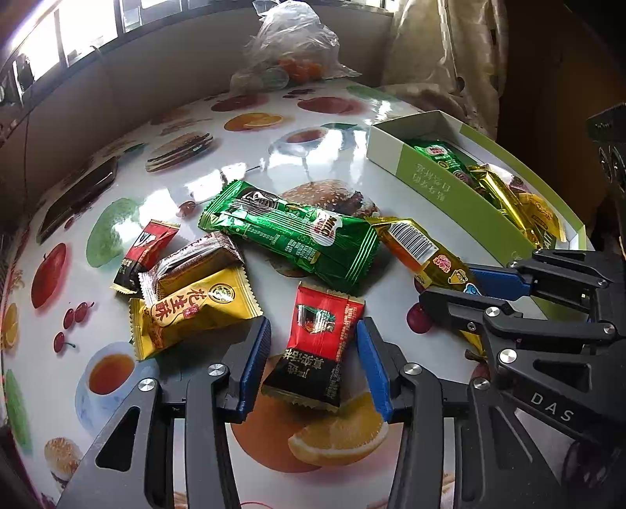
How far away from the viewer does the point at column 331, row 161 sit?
I'd say 21.4 centimeters.
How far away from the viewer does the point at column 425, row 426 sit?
Roughly 5.0 centimeters from the viewpoint.
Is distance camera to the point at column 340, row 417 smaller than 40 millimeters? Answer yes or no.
No
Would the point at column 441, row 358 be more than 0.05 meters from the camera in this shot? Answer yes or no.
Yes
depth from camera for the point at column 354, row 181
Its depth is about 19.7 centimeters.
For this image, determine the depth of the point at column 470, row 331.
About 9.6 centimeters.
